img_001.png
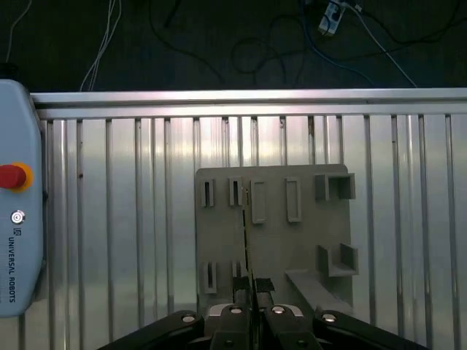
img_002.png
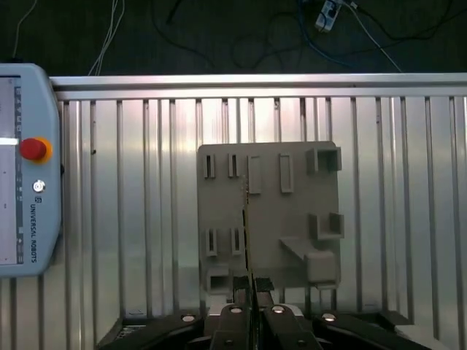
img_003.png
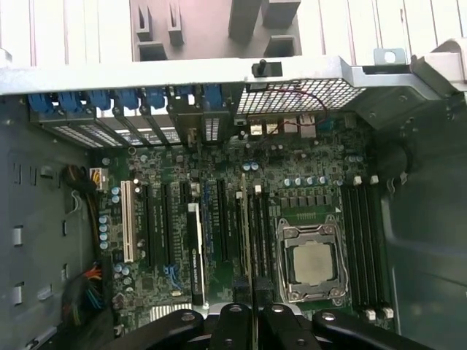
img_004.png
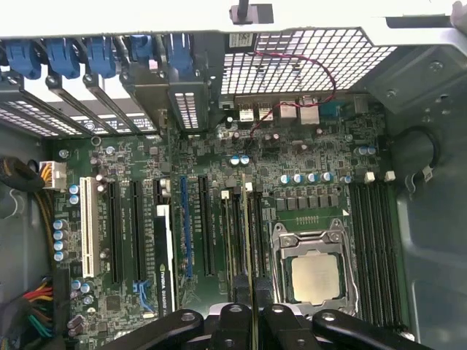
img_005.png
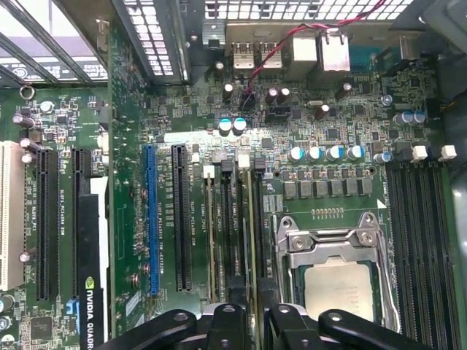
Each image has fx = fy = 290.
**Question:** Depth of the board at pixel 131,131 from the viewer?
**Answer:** Approx. 14.3 centimeters.

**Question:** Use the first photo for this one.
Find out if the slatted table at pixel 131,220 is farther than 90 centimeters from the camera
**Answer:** No.

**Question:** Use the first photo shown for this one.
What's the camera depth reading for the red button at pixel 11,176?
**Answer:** Approx. 33.4 centimeters.

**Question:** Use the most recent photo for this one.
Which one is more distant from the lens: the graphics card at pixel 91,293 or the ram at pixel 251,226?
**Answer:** The ram.

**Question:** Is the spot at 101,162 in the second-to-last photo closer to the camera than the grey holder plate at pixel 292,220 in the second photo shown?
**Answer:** Yes.

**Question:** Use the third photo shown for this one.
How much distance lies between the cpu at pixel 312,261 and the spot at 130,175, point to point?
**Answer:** Approx. 22.3 centimeters.

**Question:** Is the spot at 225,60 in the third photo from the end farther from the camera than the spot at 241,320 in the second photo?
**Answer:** Yes.

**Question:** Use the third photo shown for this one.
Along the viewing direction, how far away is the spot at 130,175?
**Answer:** Approx. 32.0 centimeters.

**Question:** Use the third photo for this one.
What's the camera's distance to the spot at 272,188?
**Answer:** Approx. 33.2 centimeters.

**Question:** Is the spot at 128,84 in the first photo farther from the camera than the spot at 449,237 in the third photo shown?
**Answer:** Yes.

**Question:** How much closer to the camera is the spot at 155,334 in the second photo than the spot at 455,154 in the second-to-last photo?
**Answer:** 11.9 centimeters.

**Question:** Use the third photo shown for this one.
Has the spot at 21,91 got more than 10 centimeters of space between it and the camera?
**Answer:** Yes.

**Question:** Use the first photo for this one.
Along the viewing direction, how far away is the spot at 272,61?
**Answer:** Approx. 126.6 centimeters.

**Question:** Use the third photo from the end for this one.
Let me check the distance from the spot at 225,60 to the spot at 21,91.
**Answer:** Approx. 12.5 centimeters.

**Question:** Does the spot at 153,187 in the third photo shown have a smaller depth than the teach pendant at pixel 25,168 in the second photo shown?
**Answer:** Yes.

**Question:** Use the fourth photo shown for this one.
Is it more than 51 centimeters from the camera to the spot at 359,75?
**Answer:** No.

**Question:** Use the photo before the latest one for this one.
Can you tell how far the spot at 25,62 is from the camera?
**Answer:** Approx. 14.8 centimeters.

